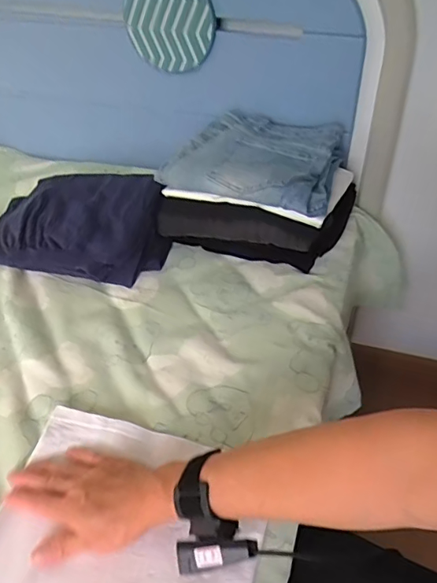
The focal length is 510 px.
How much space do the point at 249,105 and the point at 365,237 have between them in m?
0.40

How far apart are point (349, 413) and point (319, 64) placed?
65.3cm

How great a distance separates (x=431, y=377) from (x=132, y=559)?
1.08 m

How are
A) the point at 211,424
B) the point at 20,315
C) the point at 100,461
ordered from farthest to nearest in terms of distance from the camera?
1. the point at 20,315
2. the point at 211,424
3. the point at 100,461

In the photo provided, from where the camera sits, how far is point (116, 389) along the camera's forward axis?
2.204ft

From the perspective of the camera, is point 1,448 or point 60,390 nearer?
point 1,448

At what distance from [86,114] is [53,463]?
3.186 feet

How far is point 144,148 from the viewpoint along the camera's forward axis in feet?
4.44

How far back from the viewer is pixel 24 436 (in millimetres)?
622

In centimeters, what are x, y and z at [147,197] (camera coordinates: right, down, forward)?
(-12.2, -16.4, 89.1)

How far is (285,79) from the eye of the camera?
1.03m

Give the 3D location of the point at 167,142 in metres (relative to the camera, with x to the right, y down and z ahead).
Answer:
(-0.130, -0.382, 1.315)

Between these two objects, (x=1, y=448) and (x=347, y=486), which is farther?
(x=1, y=448)

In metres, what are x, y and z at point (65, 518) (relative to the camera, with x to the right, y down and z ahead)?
(-0.150, 0.223, 0.503)

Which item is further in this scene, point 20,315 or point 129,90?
point 129,90

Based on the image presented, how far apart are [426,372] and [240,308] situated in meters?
0.79

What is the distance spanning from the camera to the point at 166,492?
0.47m

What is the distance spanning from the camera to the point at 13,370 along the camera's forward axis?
70.6 centimetres

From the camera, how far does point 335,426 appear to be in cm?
39.7

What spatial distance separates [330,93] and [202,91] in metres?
0.29

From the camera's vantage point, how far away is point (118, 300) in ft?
2.69

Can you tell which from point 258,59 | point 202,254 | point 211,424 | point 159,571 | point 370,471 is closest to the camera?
point 370,471

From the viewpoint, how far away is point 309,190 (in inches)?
31.61
